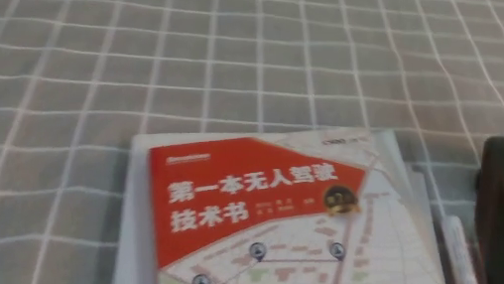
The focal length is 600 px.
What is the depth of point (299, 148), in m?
0.45
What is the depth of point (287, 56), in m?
0.59
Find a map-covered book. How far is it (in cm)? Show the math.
Location: (305, 208)
Edges: (153, 207), (411, 207)
Size in pixels = 411 - 153 = 258 px
Actual size ~ 17.8 cm
Distance = focal length * actual size / size in pixels = 600 * 17.8 / 258 = 41.4 cm
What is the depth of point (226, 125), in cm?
50.7
